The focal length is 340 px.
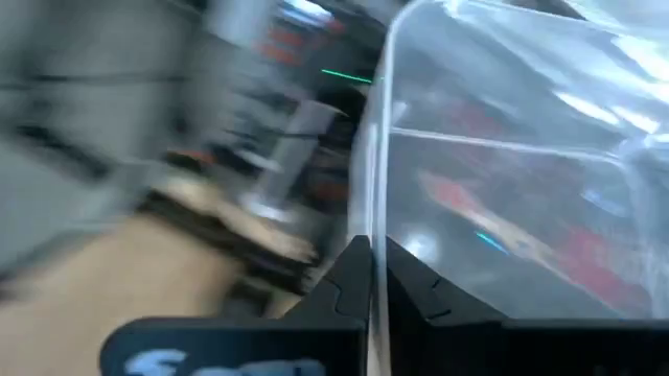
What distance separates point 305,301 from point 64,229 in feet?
2.100

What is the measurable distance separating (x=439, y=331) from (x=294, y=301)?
0.646 m

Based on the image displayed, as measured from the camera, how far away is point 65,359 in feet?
1.289

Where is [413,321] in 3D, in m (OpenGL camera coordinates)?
(0.015, -0.025, -0.065)

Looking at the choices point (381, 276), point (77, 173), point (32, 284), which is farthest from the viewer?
point (77, 173)

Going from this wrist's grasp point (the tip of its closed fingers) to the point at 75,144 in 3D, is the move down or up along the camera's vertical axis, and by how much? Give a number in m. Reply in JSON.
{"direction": "up", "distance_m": 0.110}

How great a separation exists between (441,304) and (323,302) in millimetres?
22

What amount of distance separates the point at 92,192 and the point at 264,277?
0.361m

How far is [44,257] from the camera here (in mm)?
483

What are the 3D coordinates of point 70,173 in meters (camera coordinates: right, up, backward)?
(-0.511, 0.033, -0.646)

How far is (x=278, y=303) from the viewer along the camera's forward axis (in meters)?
0.638

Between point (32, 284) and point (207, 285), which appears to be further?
point (207, 285)

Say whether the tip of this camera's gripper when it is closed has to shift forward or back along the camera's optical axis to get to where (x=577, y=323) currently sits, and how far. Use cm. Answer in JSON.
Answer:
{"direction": "back", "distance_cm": 7.4}

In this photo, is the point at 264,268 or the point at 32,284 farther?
the point at 264,268

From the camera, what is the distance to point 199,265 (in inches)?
24.34

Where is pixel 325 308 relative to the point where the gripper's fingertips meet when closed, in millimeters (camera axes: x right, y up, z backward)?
(-13, -3, 48)

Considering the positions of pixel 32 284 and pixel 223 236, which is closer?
pixel 32 284

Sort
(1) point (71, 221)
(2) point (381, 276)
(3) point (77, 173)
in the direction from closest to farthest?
(2) point (381, 276)
(1) point (71, 221)
(3) point (77, 173)

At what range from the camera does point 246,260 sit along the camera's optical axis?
2.208ft

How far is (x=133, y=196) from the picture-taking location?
60.4 centimetres

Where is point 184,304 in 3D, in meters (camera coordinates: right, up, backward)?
(-0.241, -0.180, -0.535)

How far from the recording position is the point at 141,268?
54.9cm

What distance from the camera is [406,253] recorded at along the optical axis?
0.089 m

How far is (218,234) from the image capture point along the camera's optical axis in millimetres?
686

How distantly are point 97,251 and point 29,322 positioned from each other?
0.143 m

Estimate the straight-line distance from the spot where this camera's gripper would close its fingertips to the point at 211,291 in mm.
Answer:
548

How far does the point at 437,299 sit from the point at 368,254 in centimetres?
2.7
